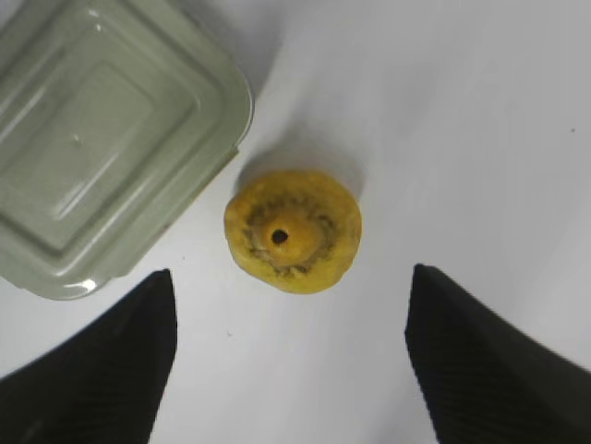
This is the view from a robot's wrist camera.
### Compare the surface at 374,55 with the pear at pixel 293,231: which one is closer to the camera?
the pear at pixel 293,231

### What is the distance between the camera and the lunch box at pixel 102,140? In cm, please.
approximately 20.0 cm

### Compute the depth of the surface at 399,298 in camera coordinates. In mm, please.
approximately 300 mm

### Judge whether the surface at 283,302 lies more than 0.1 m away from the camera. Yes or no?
yes

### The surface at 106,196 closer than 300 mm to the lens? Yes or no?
yes

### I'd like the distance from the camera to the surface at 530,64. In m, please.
approximately 0.278 m

